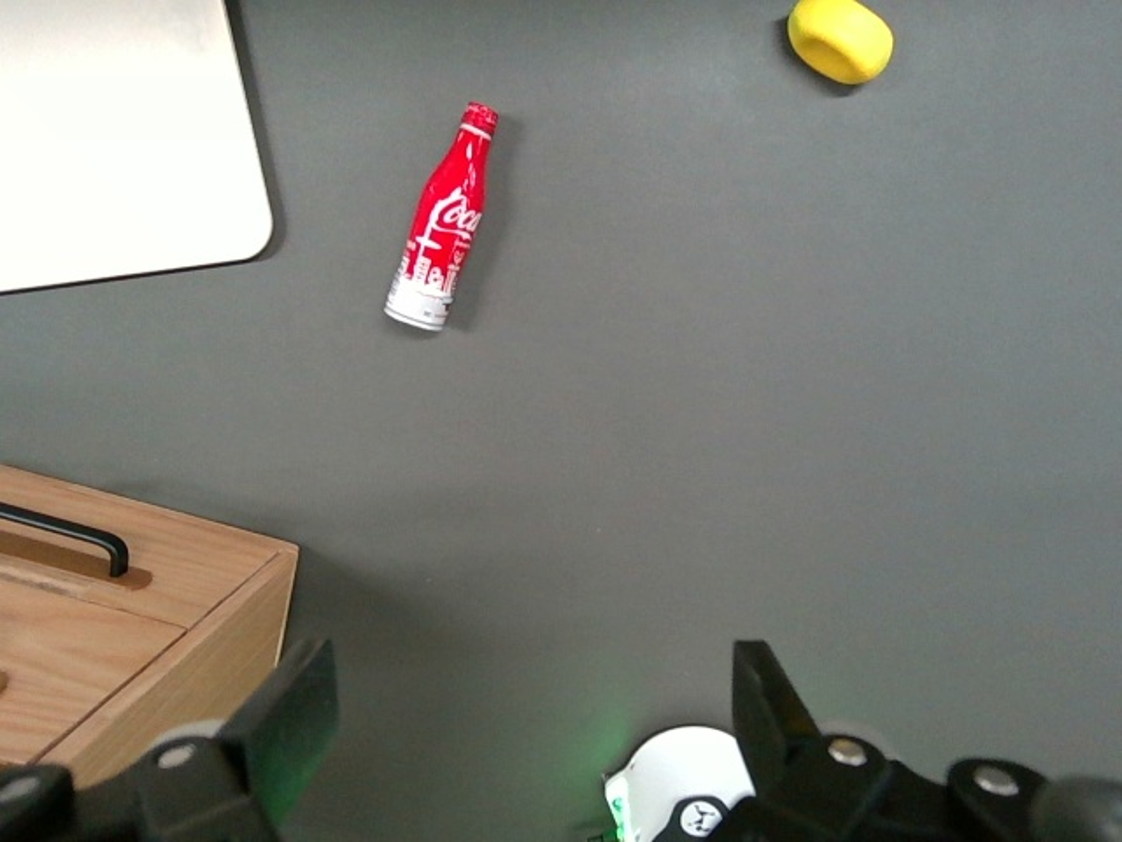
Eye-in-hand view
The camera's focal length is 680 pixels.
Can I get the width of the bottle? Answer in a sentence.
Edge to edge, the bottle spans 5.0 centimeters.
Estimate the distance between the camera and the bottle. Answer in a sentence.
The bottle lies at roughly 55.0 centimeters from the camera.
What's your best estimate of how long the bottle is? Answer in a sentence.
Based on the photo, the length of the bottle is estimated at 18.7 centimeters.
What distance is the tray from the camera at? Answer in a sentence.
The estimated depth of the tray from the camera is 58.1 centimeters.
